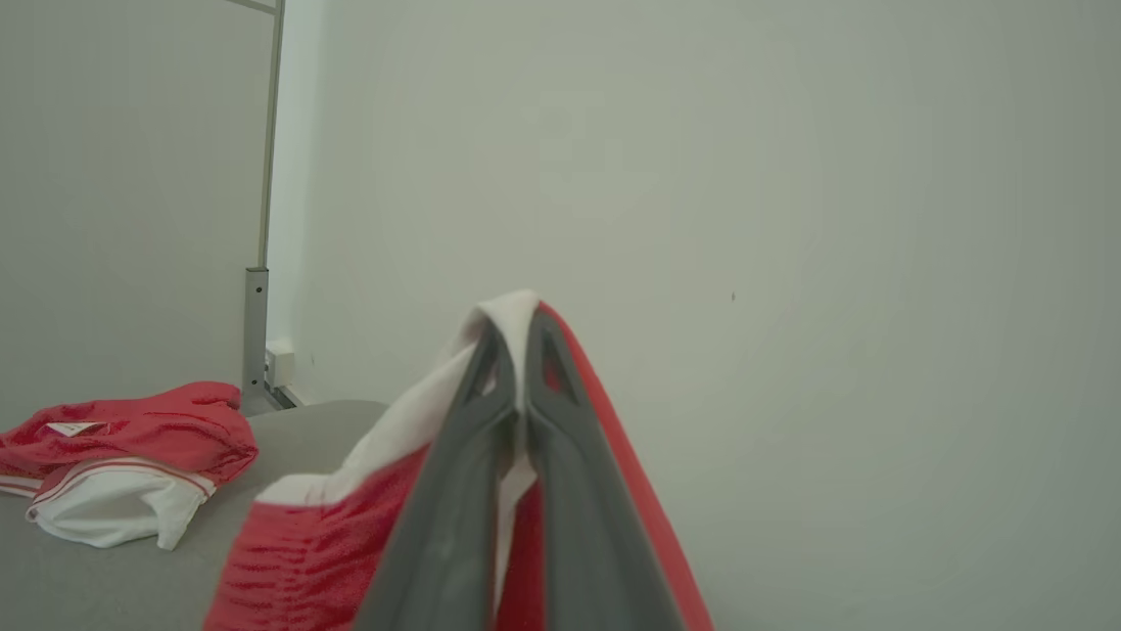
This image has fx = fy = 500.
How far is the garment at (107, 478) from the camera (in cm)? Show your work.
Real size ≈ 19.9 cm
Opposite edges: (15, 494), (256, 453)
Apparent size = √((256 − 15)² + (494 − 453)²) = 244 px
Depth = focal length × real size / apparent size = 500 × 19.9 / 244 = 40.8 cm
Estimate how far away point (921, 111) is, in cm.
41.9
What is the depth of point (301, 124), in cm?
112.6
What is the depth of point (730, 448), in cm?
52.9
